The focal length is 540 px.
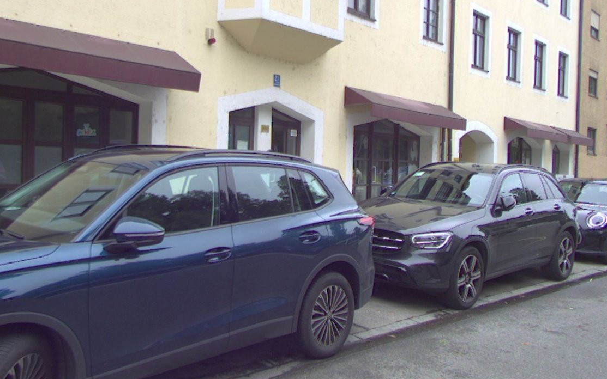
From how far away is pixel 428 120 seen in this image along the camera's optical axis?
48.8 feet

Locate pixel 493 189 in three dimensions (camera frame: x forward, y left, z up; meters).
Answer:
(7.21, -2.35, 0.01)

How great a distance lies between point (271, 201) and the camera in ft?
16.3

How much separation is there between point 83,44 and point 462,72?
13351 mm

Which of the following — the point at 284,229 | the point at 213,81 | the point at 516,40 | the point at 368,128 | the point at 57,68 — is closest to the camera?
the point at 284,229

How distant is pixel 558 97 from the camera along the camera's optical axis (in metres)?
24.5

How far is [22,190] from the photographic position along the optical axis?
392cm

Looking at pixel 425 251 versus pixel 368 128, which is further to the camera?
pixel 368 128

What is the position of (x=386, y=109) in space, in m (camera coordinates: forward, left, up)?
(13.38, -1.94, 1.86)

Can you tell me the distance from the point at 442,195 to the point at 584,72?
74.0 feet

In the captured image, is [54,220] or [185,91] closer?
[54,220]

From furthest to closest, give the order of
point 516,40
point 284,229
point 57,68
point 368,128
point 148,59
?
point 516,40 > point 368,128 > point 148,59 > point 57,68 > point 284,229

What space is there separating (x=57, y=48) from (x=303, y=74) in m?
6.13

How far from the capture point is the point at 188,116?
32.0 feet

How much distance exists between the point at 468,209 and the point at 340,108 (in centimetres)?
683

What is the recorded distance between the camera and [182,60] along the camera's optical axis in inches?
354

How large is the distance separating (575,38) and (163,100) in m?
22.5

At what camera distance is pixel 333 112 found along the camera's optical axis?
510 inches

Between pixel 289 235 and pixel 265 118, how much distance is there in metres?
7.80

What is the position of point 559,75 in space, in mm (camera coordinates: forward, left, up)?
(24534, -10658, 4661)

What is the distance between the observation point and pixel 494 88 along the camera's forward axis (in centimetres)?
1983

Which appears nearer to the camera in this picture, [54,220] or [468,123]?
[54,220]

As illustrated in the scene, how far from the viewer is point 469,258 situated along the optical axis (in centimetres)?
647
